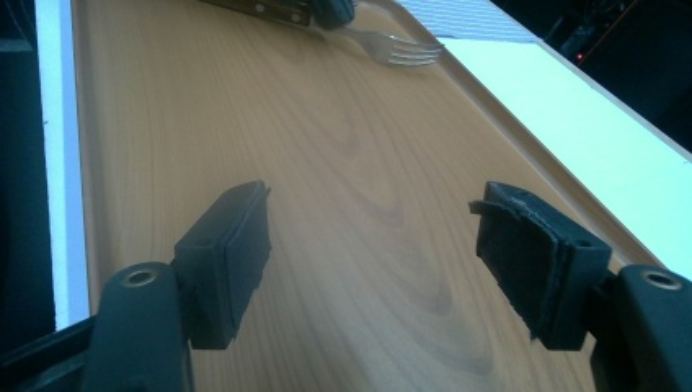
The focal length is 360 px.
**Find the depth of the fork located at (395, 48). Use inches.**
Around 11.0 in.

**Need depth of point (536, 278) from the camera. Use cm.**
Around 7.9 cm.

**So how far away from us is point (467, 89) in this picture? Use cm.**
Around 29.0 cm.

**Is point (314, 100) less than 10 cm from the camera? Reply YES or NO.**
NO.

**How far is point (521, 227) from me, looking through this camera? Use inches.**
Around 3.3 in.

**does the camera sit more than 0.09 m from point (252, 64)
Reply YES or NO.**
YES.

